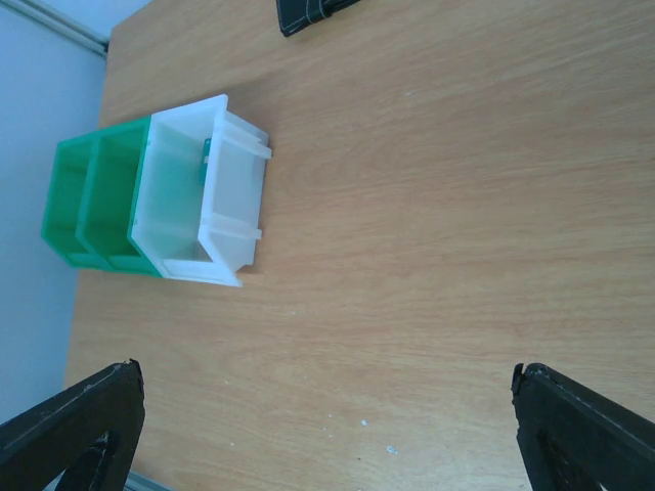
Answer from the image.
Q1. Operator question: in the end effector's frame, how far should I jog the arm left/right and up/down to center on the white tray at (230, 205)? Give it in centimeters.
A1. Move 9.5 centimeters to the left and 6.7 centimeters down.

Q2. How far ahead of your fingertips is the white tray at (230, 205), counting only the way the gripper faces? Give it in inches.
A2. Around 11.8 inches to go.

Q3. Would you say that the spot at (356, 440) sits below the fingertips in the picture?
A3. Yes.

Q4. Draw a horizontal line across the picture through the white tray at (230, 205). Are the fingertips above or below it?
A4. The fingertips appear below the white tray at (230, 205) in the picture.

